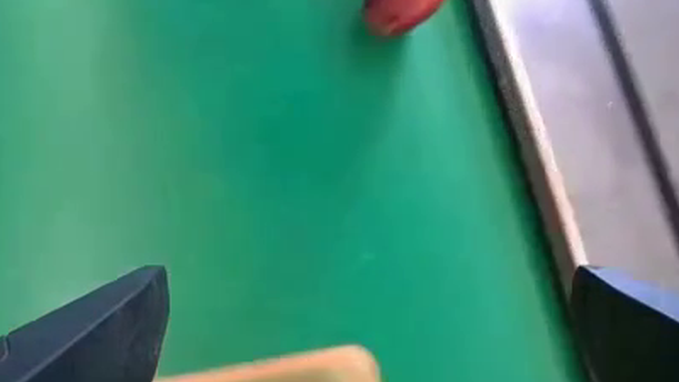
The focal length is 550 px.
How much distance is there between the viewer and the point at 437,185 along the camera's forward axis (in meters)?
0.490

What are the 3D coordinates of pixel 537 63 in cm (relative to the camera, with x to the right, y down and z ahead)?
(62.8, -40.4, 176.4)

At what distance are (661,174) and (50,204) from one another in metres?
1.811

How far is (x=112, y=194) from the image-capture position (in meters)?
0.413

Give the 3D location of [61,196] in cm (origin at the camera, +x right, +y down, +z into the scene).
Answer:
(-20.4, 0.4, 40.3)

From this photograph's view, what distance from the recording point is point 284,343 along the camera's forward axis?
1.340 feet

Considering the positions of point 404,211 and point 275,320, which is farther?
point 404,211

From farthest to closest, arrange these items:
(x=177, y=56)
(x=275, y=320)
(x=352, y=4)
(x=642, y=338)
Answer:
(x=352, y=4) → (x=177, y=56) → (x=275, y=320) → (x=642, y=338)

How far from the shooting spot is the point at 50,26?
0.447 metres

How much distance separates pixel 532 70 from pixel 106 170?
158.2 cm

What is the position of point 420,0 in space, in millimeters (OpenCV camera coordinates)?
(70, -165, 483)

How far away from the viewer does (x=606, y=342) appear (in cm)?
9.6

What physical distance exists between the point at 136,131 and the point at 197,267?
0.393ft

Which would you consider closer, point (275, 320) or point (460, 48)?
point (275, 320)

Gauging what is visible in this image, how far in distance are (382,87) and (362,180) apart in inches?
3.84

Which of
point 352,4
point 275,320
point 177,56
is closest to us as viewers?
point 275,320

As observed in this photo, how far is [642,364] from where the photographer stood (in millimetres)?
87

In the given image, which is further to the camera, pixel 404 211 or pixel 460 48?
pixel 460 48

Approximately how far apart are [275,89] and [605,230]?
1406 mm

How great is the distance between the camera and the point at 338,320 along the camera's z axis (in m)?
0.425

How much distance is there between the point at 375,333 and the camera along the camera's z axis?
0.429 meters

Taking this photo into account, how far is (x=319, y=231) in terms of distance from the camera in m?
0.447

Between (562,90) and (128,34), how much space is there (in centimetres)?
157.1
